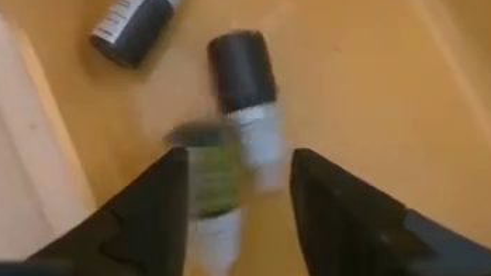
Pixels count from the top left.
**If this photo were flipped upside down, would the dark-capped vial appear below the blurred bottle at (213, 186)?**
yes

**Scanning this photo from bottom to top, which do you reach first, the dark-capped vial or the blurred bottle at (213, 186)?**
the blurred bottle

